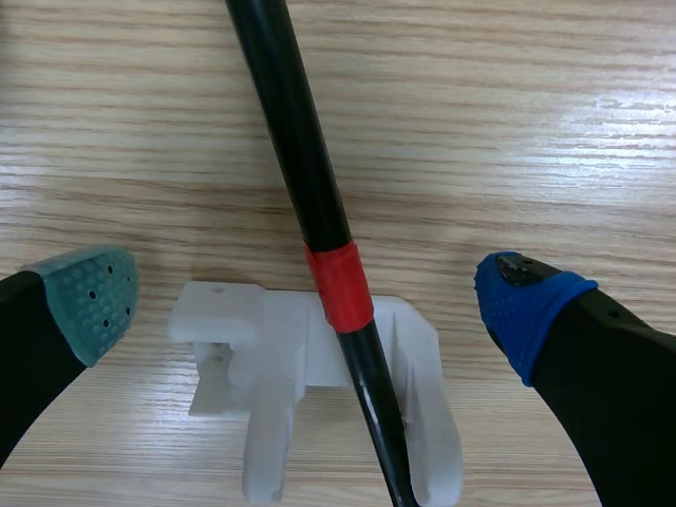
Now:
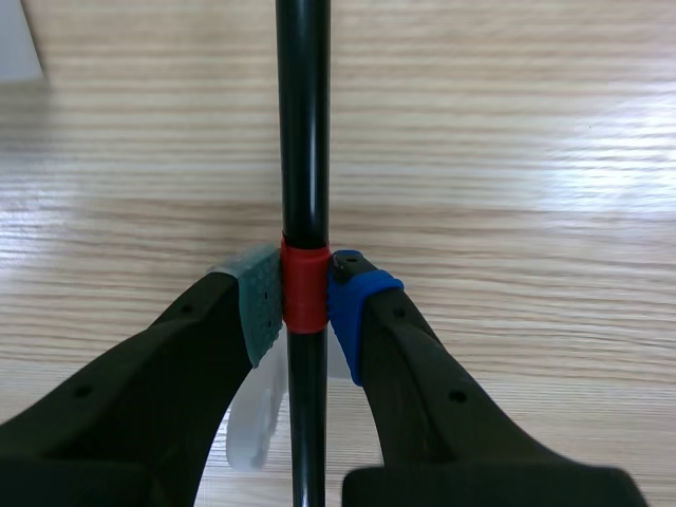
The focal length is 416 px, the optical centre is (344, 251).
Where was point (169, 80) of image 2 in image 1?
[165, 31]
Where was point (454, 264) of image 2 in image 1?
hidden
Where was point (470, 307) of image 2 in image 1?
hidden
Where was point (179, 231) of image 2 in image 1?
[175, 219]
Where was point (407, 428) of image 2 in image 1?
on the gripper
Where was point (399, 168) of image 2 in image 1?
[444, 151]
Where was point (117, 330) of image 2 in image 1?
hidden
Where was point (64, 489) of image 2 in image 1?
on the gripper
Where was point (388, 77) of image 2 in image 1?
[443, 39]
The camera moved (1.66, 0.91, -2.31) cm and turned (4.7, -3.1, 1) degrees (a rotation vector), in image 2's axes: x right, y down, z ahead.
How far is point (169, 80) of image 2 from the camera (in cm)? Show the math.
Match in image 1: (165, 31)
Lens distortion: small
Without the rotation = (165, 31) rotated by (-4.7, 3.1, -1) degrees = (194, 80)
Shift in x = 194 - 169 = 25 px
Pixels from centre = 194 - 344 = -150 px
Depth = (focal length * move right - pixels from centre * move ahead) / shift = (416 * 1.66 - (-150) * (-2.31)) / 25 = (690.56 - 346.5) / 25 = 344.06 / 25 = 13.8 cm
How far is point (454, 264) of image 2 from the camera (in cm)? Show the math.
Match in image 1: hidden, so can't triangulate
Depth by eye: about 16.4 cm
